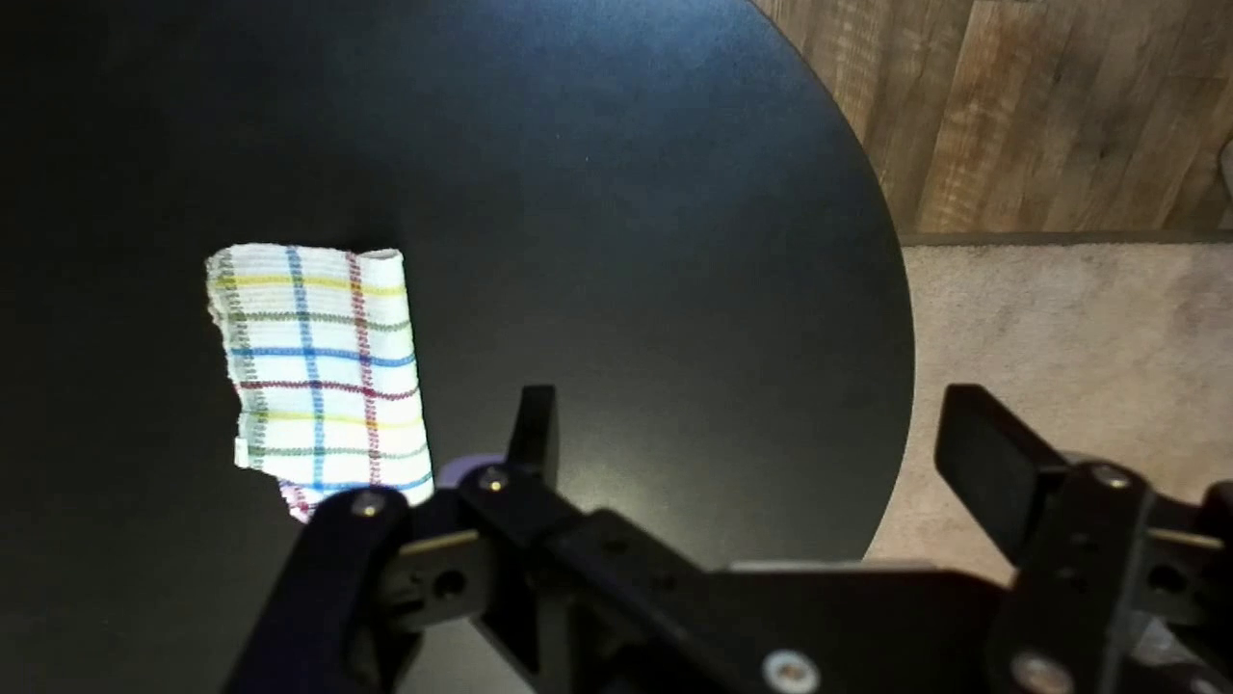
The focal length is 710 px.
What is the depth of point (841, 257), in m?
0.579
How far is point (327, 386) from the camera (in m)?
0.535
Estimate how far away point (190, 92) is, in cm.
44.2
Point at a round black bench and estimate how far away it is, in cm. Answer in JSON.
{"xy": [674, 288], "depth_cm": 56.5}
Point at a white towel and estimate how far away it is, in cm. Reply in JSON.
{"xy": [324, 371], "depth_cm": 53.0}
